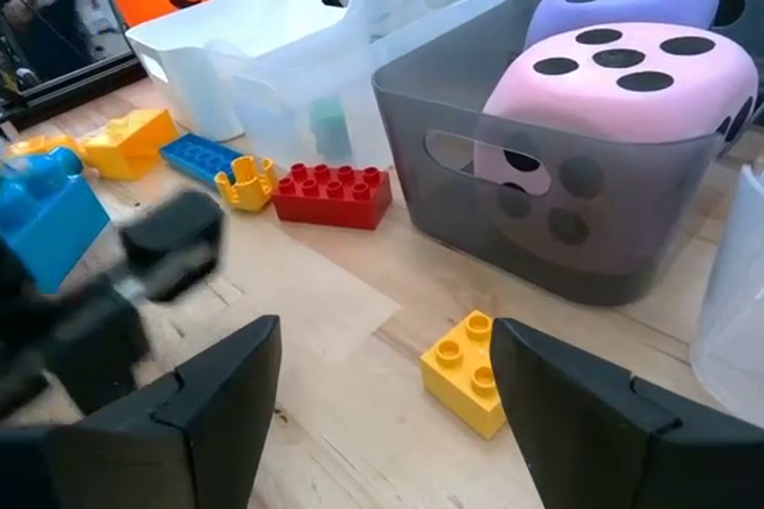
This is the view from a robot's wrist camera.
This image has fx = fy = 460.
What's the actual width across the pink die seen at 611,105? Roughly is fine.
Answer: 8 centimetres
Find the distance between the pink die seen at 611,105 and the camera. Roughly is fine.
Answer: 15 centimetres
